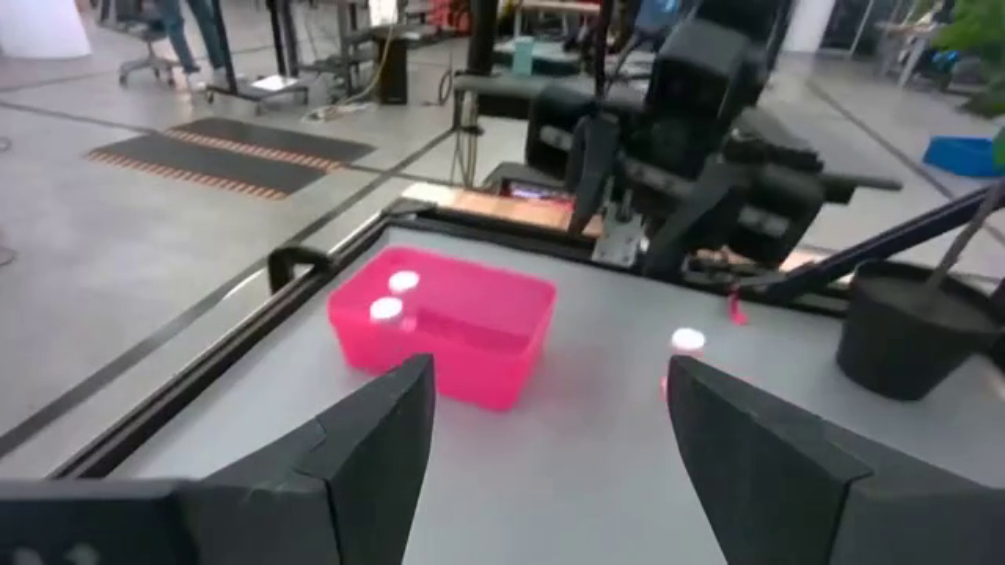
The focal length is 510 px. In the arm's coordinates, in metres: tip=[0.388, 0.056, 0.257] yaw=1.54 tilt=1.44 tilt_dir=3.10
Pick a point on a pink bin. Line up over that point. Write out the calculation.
Pink bin: at (448, 320)
Spot straight below the gripper: below the image
Offset right in the image ≈ -0.054 m
Offset up in the image ≈ 0.368 m
Image right, in the arm's axes = (cos(yaw), sin(yaw)) = (cos(1.54), sin(1.54)) = (0.031, 1.000)
Image up, in the arm's axes = (-sin(yaw), cos(yaw)) = (-1.000, 0.031)
Move = offset right × image right + offset up × image up = -0.054 × (0.031, 1.000) + 0.368 × (-1.000, 0.031) = (-0.370, -0.043) m
Goal = tip + move = (0.388, 0.056) + (-0.370, -0.043) = (0.018, 0.013) m
Length of the move = √((-0.370)² + (-0.043)²) = 0.372 m
Lined up to begin with (within 0.02 m)? 0.372 ≥ 0.02, so no
